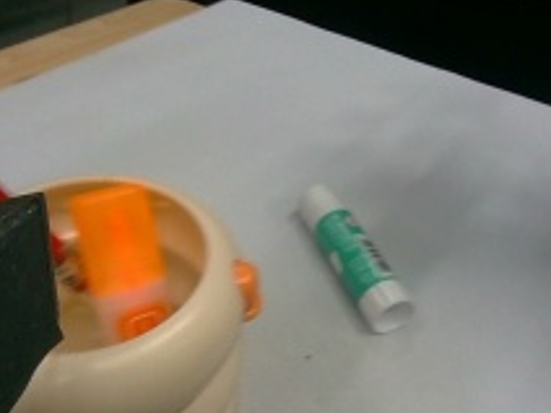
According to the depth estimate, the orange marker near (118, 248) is 0.20 meters from the camera.
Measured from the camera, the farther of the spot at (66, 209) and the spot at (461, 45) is the spot at (461, 45).
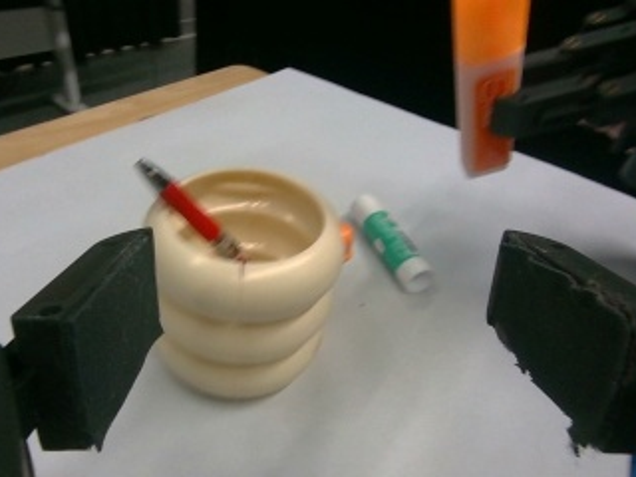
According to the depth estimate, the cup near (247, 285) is 0.18 meters from the camera.
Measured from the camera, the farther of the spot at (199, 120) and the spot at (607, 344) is the spot at (199, 120).
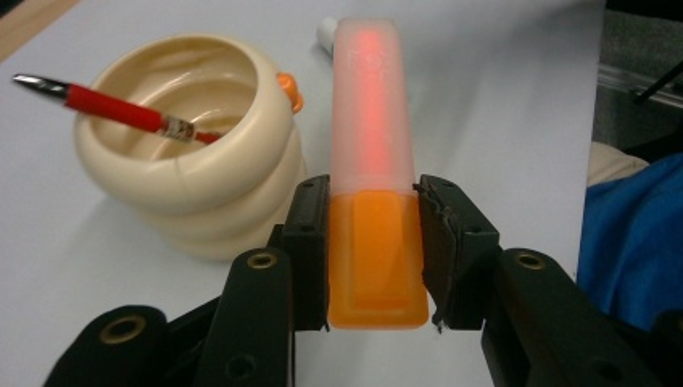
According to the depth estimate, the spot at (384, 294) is 0.08 meters from the camera.
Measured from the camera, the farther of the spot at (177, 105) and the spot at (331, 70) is the spot at (331, 70).
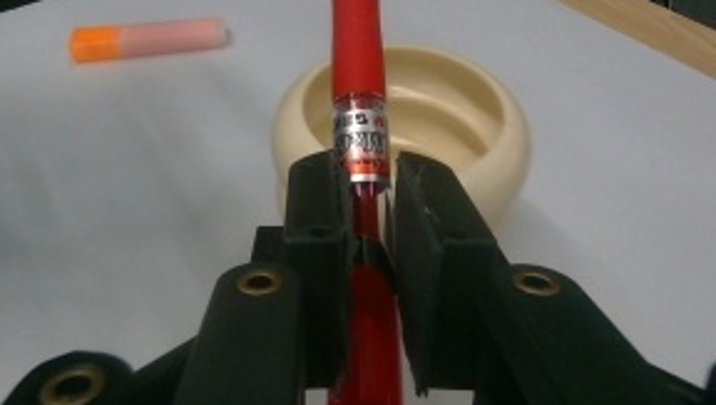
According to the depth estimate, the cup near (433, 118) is 0.25 meters from the camera.
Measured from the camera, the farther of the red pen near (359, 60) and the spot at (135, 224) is the spot at (135, 224).
